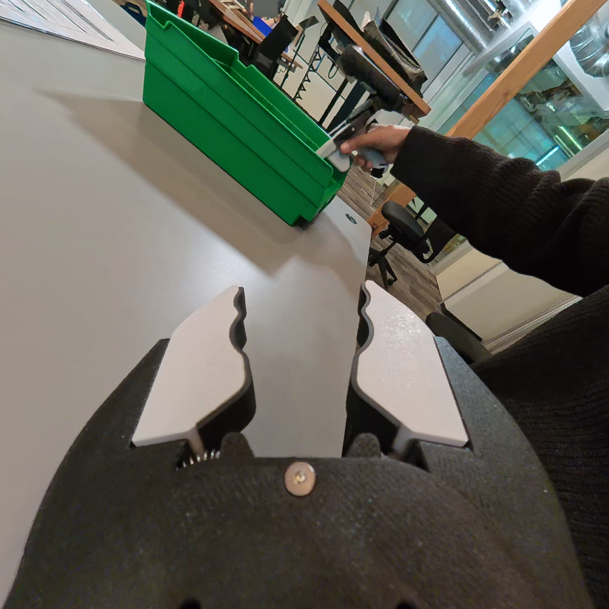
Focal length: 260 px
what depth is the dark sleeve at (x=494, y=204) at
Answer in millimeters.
around 381 mm
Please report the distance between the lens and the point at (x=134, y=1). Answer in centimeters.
around 331.7 cm
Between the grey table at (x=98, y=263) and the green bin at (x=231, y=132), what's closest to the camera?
the grey table
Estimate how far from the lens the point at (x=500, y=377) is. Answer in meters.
around 0.284 m
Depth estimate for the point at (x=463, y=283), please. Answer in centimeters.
around 316.2 cm
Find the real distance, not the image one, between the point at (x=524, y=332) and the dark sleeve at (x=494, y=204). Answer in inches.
around 114.8 in
